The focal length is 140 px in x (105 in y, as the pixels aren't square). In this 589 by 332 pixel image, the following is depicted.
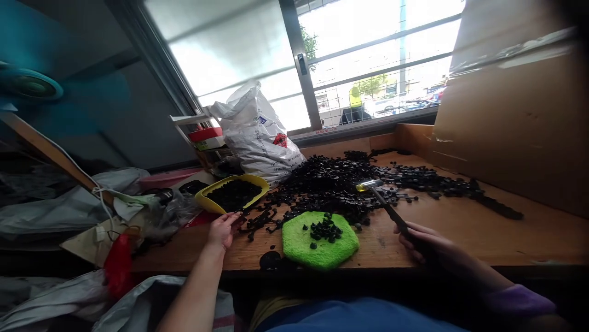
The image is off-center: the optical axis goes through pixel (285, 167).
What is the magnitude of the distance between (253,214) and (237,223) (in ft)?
0.386

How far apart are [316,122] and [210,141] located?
0.636 metres

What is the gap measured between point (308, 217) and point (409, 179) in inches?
15.77

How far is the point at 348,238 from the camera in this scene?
340mm

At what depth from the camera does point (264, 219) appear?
51.2 centimetres

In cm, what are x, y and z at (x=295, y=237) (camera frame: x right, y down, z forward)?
(2.7, 24.5, 38.0)

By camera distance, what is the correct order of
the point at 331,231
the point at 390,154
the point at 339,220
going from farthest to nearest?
1. the point at 390,154
2. the point at 339,220
3. the point at 331,231

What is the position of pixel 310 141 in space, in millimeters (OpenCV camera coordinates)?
(163, -219, 947)

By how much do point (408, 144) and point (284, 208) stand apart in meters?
0.833

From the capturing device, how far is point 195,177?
2.726ft

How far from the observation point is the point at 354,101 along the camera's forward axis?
1377 mm

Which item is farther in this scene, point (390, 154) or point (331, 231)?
point (390, 154)

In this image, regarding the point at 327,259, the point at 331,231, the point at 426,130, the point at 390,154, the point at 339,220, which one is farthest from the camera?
the point at 390,154

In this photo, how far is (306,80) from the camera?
0.782 m

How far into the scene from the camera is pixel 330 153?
96.2 centimetres

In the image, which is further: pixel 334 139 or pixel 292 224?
pixel 334 139

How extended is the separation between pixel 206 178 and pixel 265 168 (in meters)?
0.433

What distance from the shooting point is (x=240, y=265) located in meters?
0.365

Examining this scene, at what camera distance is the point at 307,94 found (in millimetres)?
813

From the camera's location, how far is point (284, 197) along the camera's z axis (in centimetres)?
60.7

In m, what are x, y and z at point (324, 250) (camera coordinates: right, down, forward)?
(0.087, 0.247, 0.323)

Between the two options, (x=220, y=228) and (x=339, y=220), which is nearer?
(x=220, y=228)

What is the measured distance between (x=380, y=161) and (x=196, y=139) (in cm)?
101.2
